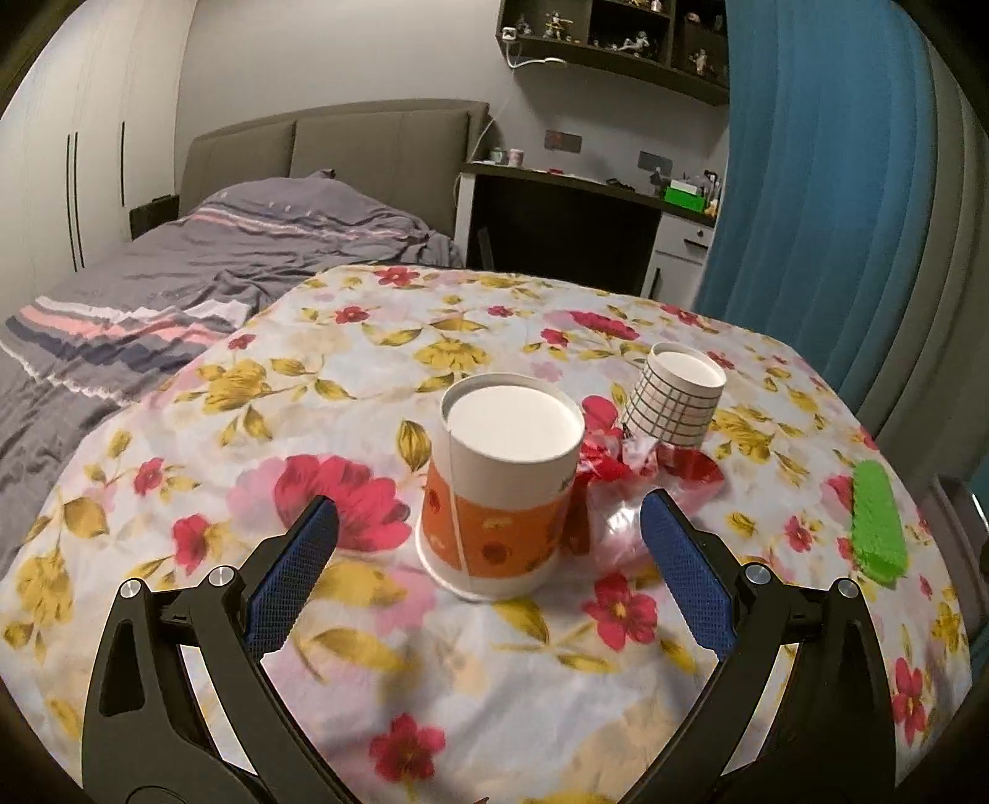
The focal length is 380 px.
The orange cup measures 5.4 cm across.
